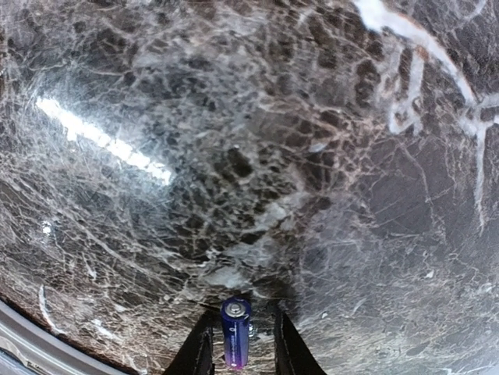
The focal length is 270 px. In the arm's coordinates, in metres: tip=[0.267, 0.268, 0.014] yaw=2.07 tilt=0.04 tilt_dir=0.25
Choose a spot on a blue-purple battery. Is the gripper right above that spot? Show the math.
Blue-purple battery: at (236, 308)
Where the gripper would land: (243, 323)
Offset right in the image ≈ -0.002 m
Offset up in the image ≈ 0.013 m
Image right, in the arm's axes = (cos(yaw), sin(yaw)) = (cos(2.07), sin(2.07)) = (-0.479, 0.878)
Image up, in the arm's axes = (-sin(yaw), cos(yaw)) = (-0.878, -0.479)
Move = offset right * image right + offset up * image up = -0.002 * (-0.479, 0.878) + 0.013 * (-0.878, -0.479) = (-0.010, -0.008) m
Goal = tip + move = (0.267, 0.268) + (-0.010, -0.008) = (0.257, 0.260) m
Length of the move = sqrt((-0.010)^2 + (-0.008)^2) = 0.013 m
Lined up (within 0.02 m)? 0.013 < 0.02, so yes
